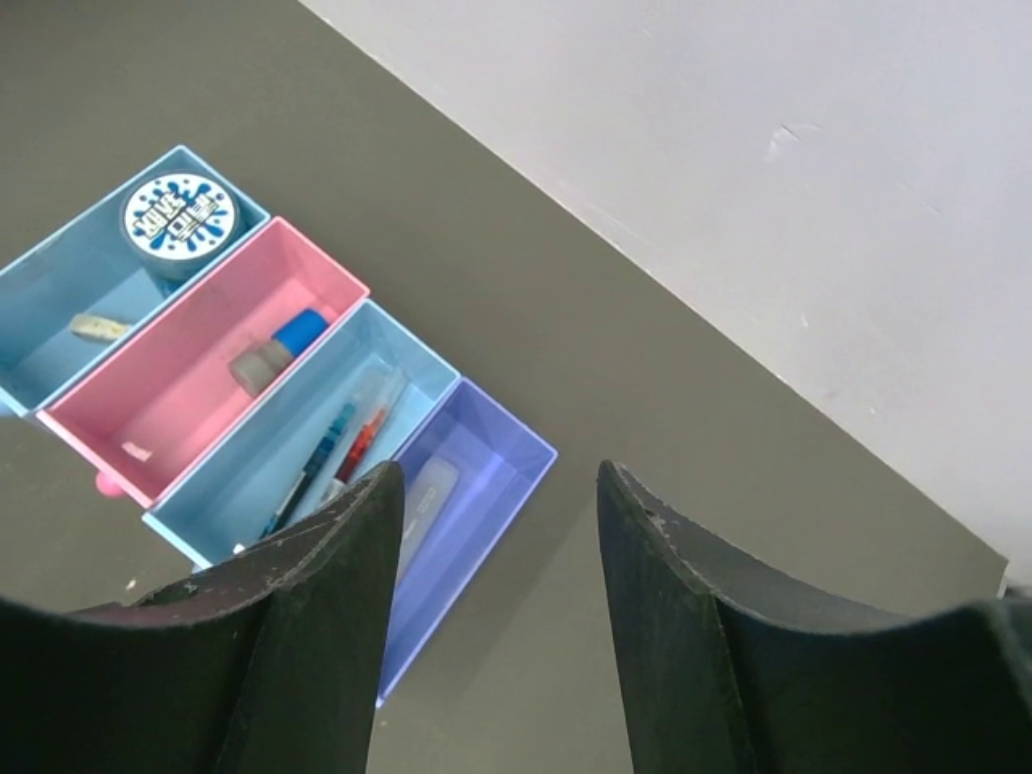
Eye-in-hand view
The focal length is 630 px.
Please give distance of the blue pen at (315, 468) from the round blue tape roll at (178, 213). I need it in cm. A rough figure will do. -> Looks like 17 cm.
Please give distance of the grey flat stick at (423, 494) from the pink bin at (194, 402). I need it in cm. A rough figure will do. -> Looks like 16 cm.
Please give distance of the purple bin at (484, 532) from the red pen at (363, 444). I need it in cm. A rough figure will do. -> Looks like 10 cm.
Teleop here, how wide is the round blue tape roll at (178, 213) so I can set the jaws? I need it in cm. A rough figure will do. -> Around 6 cm across.
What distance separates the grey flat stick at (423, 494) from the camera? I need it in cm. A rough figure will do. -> 41 cm from the camera.
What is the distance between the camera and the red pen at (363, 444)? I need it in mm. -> Maybe 411 mm.
